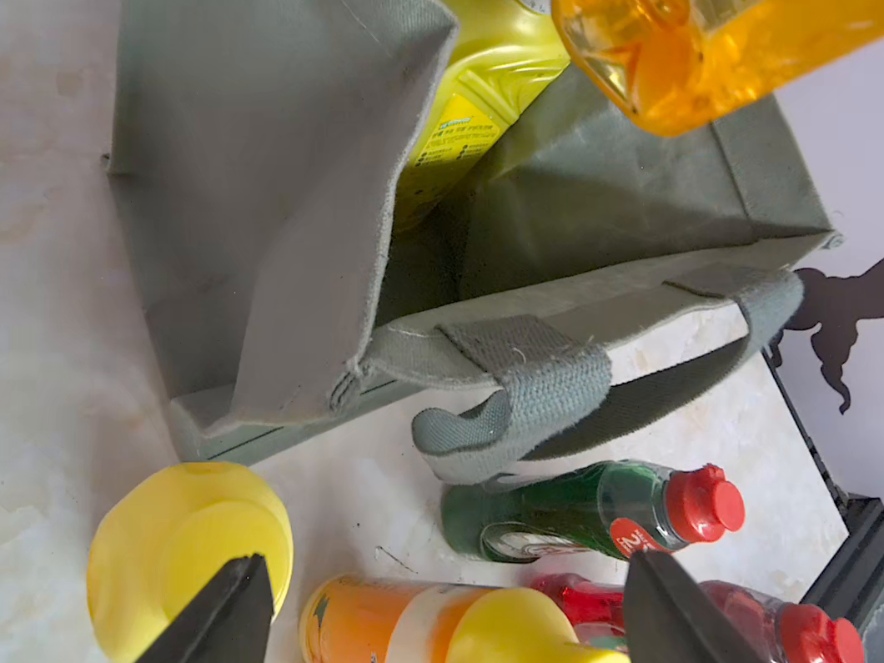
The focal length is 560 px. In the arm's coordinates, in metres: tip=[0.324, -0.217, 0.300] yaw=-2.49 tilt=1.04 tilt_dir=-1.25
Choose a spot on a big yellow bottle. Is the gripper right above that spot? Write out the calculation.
Big yellow bottle: at (467, 662)
Going straight down, the gripper lands at: (203, 589)
Offset right in the picture: about 0.063 m
Offset up in the picture: about -0.021 m
Picture right, in the arm's axes = (cos(yaw), sin(yaw)) = (cos(-2.49), sin(-2.49)) = (-0.795, -0.606)
Picture up, in the arm's axes = (-sin(yaw), cos(yaw)) = (0.606, -0.795)
Move = offset right * picture right + offset up * picture up = 0.063 * (-0.795, -0.606) + (-0.021) * (0.606, -0.795) = (-0.063, -0.021) m
Target = tip + move = (0.324, -0.217) + (-0.063, -0.021) = (0.261, -0.238) m
Length of the move = sqrt((-0.063)^2 + (-0.021)^2) = 0.066 m
Lined up (within 0.02 m)? 0.066 >= 0.02, so no
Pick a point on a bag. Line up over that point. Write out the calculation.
Bag: at (606, 228)
Going straight down, the gripper lands at: (203, 589)
Offset right in the picture: about 0.164 m
Offset up in the picture: about 0.173 m
Picture right, in the arm's axes = (cos(yaw), sin(yaw)) = (cos(-2.49), sin(-2.49)) = (-0.795, -0.606)
Picture up, in the arm's axes = (-sin(yaw), cos(yaw)) = (0.606, -0.795)
Move = offset right * picture right + offset up * picture up = 0.164 * (-0.795, -0.606) + 0.173 * (0.606, -0.795) = (-0.026, -0.237) m
Target = tip + move = (0.324, -0.217) + (-0.026, -0.237) = (0.298, -0.454) m
Length of the move = sqrt((-0.026)^2 + (-0.237)^2) = 0.238 m
Lined up before moving (within 0.02 m)? 0.238 >= 0.02, so no
